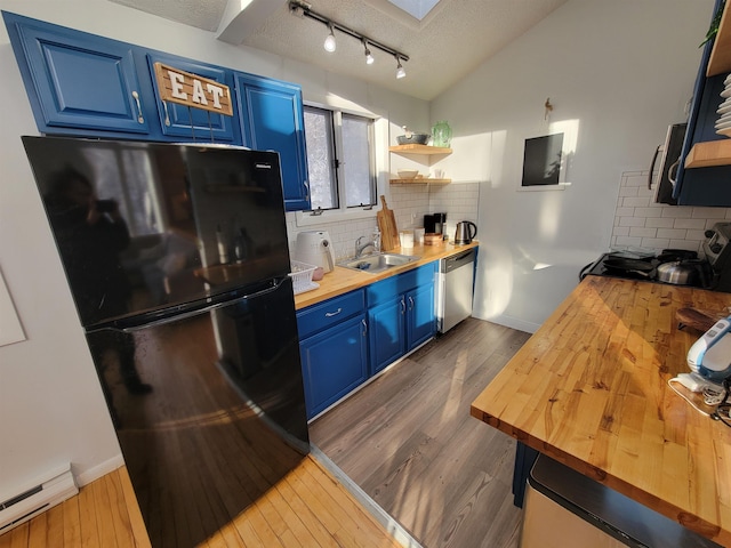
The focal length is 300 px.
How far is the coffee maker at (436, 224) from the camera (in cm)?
327.7
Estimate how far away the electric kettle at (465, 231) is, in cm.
313.1
